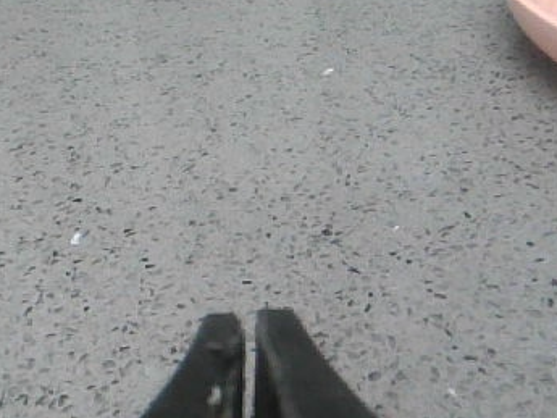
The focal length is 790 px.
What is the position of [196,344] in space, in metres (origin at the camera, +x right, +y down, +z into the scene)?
(-0.010, 0.017, 0.101)

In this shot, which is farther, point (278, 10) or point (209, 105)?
point (278, 10)

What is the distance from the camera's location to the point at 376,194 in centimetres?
22.9

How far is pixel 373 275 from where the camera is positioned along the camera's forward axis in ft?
0.661

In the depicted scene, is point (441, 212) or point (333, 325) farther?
point (441, 212)

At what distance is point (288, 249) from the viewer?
0.211 m

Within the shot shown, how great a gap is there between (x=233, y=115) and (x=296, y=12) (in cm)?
9.1

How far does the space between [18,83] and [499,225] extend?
0.184 m

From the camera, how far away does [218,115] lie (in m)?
0.271

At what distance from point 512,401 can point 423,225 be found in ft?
0.197

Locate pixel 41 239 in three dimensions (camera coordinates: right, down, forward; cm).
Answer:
(-6.5, 0.8, 21.7)

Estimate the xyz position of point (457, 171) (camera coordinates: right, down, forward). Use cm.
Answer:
(5.3, -1.1, 23.7)

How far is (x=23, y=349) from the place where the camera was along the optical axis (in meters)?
0.185

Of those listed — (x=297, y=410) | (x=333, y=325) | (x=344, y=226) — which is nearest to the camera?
(x=297, y=410)

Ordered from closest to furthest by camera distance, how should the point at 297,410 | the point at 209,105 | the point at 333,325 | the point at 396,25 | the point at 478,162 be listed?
the point at 297,410 → the point at 333,325 → the point at 478,162 → the point at 209,105 → the point at 396,25

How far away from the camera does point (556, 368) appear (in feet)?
0.575

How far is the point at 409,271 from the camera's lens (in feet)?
0.663

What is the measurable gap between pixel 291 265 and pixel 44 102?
129 millimetres

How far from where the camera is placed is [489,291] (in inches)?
7.69

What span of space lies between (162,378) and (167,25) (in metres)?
0.198

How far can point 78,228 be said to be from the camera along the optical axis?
221 mm

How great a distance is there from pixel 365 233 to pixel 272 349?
120 mm

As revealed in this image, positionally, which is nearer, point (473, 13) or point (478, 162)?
point (478, 162)
